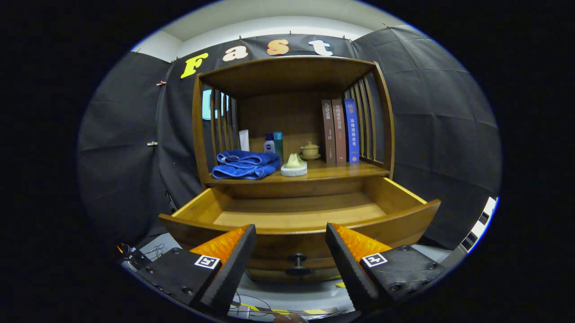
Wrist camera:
> Say the depth of the saucer @ column 310, row 158. Roughly is fine.
60 cm.
> Compute the norm of the vector from the saucer @ column 310, row 158 to the folded blue towel @ column 246, row 165. Roughly is fine.
28 cm.
> Does the spot at pixel column 382, row 105 fall at a range of less than 70 cm from the camera? Answer yes or no.
Yes.
> So is the spot at pixel column 243, row 209 further from the camera than 100 cm, would you say? Answer yes or no.
No.
> Estimate depth: the counter @ column 341, row 171. Roughly is fine.
40 cm.
> Please report the distance between the lens and the folded blue towel @ column 246, row 165. Roughly is fine.
41 cm.
> Can you tell how far the wooden cabinet @ column 291, row 134 is from the camera? Roughly is fine.
67 cm.
